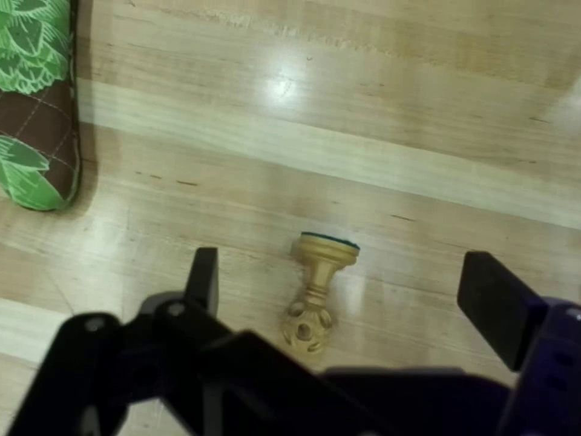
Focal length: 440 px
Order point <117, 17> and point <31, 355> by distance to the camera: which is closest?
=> point <31, 355>
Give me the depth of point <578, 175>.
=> around 25.5 cm
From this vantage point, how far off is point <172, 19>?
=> around 26.2 cm
